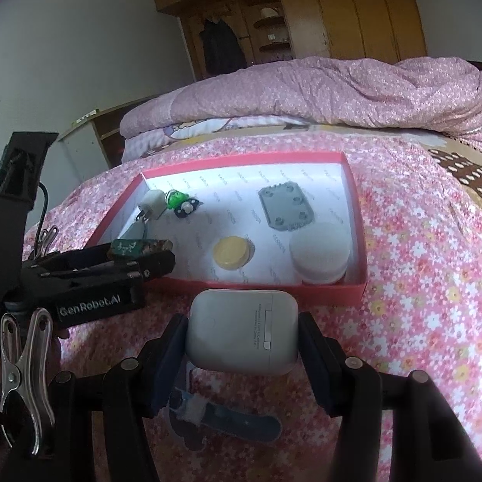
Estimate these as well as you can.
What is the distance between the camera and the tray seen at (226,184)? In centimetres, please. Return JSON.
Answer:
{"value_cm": 29.0}
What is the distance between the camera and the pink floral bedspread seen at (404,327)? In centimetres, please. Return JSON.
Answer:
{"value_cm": 13.8}
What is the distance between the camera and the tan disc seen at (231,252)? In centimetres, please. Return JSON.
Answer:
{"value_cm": 20.4}
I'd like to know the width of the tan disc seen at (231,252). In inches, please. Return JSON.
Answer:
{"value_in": 1.3}
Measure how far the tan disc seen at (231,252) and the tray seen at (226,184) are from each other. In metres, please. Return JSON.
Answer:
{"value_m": 0.123}
